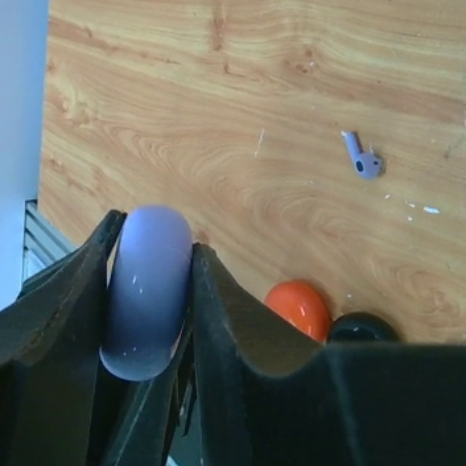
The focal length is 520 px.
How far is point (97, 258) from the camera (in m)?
0.13
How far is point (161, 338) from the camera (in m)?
0.13
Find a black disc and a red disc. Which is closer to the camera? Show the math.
Black disc: pixel (362, 329), depth: about 29.9 cm
Red disc: pixel (299, 306), depth: about 33.6 cm
Comparison: 29.9 < 33.6
Answer: black disc
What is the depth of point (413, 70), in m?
0.28
